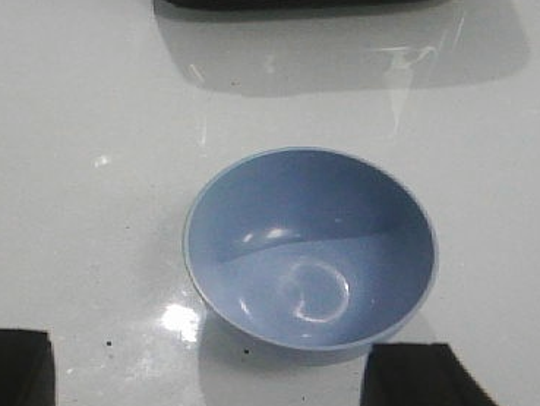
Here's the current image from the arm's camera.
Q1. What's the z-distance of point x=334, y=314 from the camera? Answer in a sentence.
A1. It's 41.2 centimetres away.

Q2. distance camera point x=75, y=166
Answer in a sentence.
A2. The depth is 48.6 centimetres.

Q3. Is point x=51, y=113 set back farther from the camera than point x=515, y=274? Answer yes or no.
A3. yes

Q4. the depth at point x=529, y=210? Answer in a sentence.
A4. That's 47.1 centimetres.

